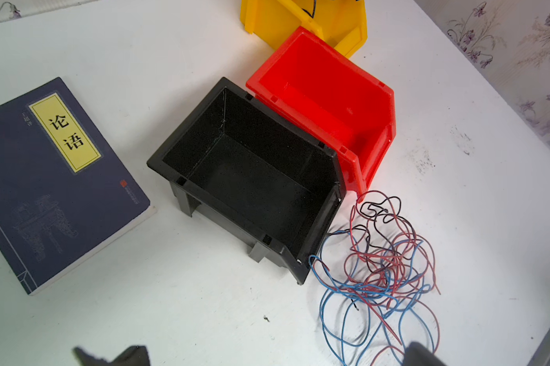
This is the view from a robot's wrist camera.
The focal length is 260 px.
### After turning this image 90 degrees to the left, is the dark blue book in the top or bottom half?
Bottom.

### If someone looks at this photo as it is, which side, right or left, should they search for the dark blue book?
Left.

